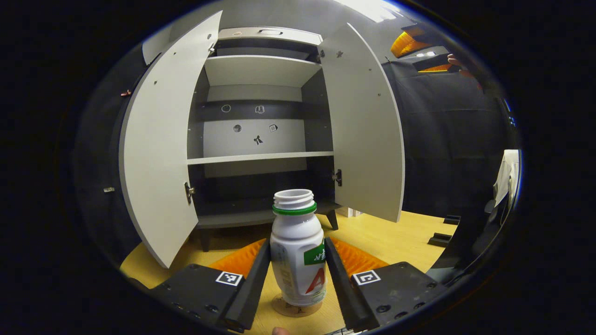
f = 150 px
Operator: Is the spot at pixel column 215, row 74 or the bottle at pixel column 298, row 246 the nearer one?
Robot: The bottle at pixel column 298, row 246.
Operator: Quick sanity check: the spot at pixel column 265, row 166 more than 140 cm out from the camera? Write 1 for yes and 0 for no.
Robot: 0
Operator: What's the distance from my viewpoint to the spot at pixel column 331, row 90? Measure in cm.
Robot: Approx. 46.6 cm.
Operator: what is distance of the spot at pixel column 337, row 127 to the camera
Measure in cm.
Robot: Approx. 46.7 cm.
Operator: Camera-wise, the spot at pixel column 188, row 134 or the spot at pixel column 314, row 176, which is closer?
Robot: The spot at pixel column 188, row 134.
